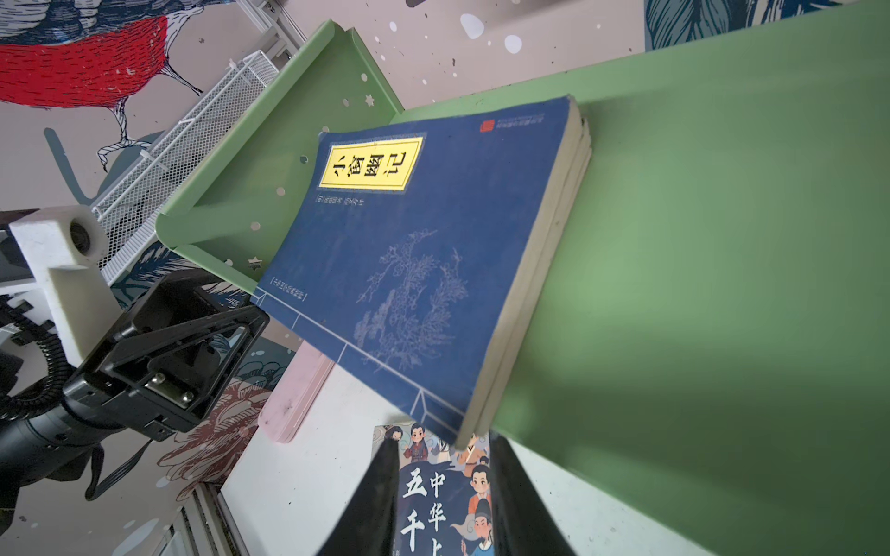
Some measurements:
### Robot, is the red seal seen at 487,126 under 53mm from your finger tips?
no

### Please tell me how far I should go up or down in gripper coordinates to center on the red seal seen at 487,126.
79mm up

